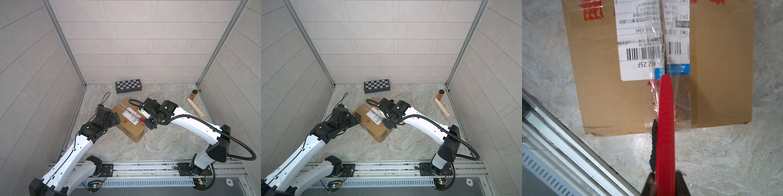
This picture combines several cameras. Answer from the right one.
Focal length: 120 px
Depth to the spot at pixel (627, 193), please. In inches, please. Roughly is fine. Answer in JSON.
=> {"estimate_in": 12}
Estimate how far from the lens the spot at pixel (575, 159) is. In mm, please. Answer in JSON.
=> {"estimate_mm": 299}
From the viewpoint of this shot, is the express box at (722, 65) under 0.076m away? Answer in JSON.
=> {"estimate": false}
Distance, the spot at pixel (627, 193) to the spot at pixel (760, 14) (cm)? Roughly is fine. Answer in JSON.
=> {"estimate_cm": 47}
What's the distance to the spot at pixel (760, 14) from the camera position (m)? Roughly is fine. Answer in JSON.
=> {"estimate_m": 0.24}
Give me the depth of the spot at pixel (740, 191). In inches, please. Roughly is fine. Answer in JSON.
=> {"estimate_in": 11}
